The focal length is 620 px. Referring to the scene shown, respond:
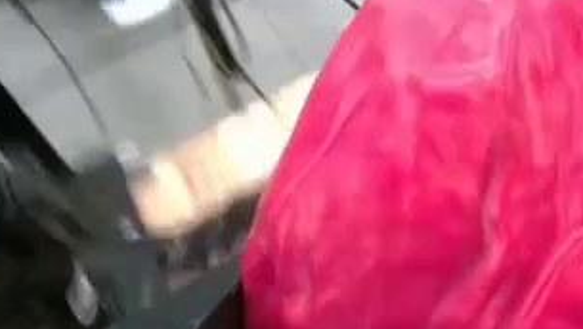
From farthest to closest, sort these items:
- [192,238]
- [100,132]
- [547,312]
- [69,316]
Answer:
1. [100,132]
2. [192,238]
3. [69,316]
4. [547,312]

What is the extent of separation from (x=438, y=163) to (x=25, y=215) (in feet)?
0.812

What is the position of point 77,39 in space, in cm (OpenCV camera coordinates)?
(-85.5, -50.7, 265.5)

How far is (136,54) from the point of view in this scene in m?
2.414

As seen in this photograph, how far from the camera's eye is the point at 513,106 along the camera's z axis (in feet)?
0.245

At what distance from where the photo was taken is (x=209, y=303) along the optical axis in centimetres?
8.7

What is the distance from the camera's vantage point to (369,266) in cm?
7.9

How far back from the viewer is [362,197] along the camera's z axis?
0.261 feet

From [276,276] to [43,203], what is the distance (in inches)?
9.29

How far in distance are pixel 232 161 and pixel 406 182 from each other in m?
0.398

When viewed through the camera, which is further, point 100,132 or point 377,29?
point 100,132

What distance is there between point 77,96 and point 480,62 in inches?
93.30

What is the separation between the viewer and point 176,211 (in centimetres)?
44.7

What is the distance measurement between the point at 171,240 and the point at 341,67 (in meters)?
0.329

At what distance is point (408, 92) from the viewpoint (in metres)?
0.078

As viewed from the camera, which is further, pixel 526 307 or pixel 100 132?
pixel 100 132

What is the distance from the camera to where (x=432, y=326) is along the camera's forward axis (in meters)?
0.077

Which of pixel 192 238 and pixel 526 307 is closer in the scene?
pixel 526 307

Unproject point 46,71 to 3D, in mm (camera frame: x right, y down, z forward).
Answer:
(-925, -355, 2522)

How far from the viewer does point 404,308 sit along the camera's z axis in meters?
0.078

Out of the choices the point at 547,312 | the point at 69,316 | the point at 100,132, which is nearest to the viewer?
the point at 547,312

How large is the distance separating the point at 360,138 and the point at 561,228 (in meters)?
0.028

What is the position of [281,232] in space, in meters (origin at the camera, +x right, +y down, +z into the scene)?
(-0.001, 0.009, 0.087)
